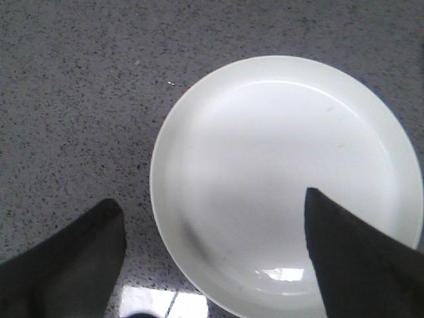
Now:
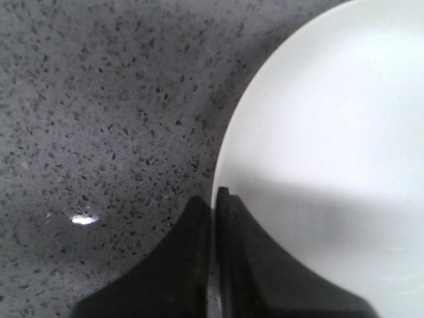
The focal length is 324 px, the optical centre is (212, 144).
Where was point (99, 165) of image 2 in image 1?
[110, 147]
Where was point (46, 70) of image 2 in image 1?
[82, 100]
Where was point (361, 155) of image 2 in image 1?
[265, 129]
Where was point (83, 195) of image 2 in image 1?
[102, 164]
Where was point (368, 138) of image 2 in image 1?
[268, 119]
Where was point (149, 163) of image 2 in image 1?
[137, 144]
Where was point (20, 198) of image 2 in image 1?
[68, 167]
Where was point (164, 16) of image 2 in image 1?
[144, 66]
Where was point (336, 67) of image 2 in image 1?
[241, 81]
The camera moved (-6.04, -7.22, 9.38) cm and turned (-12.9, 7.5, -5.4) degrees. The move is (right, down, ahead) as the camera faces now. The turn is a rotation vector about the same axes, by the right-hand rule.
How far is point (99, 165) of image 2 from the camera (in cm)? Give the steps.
Same point in image 1: (110, 147)
Lens distortion: small
Without the rotation = (110, 147) rotated by (12.9, -7.5, 5.4) degrees = (61, 58)
Shift in y = 58 − 165 = -107 px
Pixels from centre = 58 − 144 = -86 px
Depth = (focal length × move down − pixels from centre × move ahead) ÷ shift = (324 × (-7.22) − (-86) × 9.38) ÷ (-107) = (-2339.28 − (-806.68)) ÷ (-107) = -1532.6 ÷ (-107) = 14.3 cm
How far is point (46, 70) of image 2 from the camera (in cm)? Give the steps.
Same point in image 1: (82, 100)
Lens distortion: small
Without the rotation = (82, 100) rotated by (12.9, -7.5, 5.4) degrees = (28, 0)
Shift in y = 0 − 70 = -70 px
Pixels from centre = 0 − 144 = -144 px
Depth = (focal length × move down − pixels from centre × move ahead) ÷ shift = (324 × (-7.22) − (-144) × 9.38) ÷ (-70) = (-2339.28 − (-1350.72)) ÷ (-70) = -988.56 ÷ (-70) = 14.1 cm
